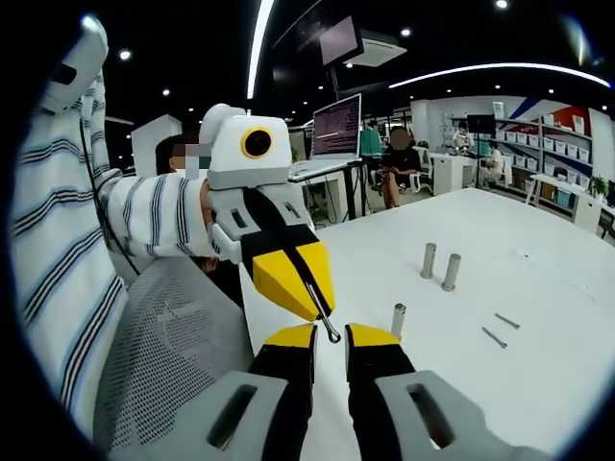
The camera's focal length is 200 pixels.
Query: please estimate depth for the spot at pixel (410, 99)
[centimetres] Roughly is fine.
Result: I'd estimate 467 centimetres.
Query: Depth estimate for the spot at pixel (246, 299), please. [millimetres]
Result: Around 348 millimetres.
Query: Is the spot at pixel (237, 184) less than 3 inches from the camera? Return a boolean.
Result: false
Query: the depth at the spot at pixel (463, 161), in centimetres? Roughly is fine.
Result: Approximately 276 centimetres.
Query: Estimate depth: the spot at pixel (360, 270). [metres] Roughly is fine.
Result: About 0.39 metres.
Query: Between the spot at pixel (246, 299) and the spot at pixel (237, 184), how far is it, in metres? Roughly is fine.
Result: Looks like 0.26 metres.
